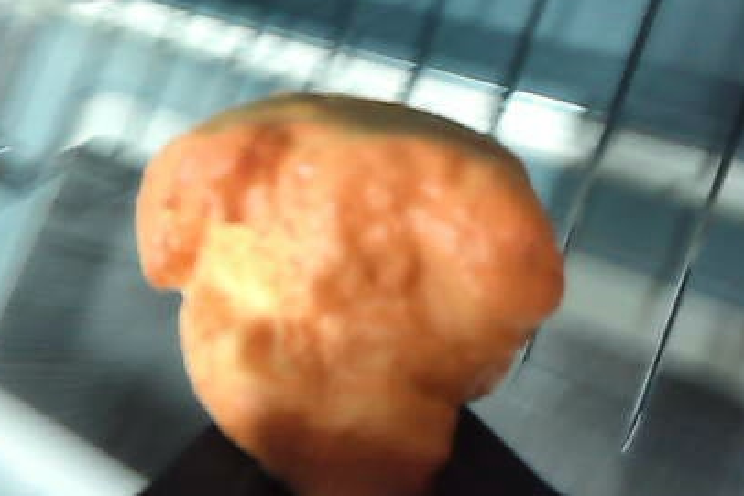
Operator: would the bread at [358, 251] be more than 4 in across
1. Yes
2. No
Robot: 2. No
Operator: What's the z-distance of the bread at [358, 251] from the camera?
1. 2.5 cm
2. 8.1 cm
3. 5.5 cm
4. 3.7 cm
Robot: 2. 8.1 cm
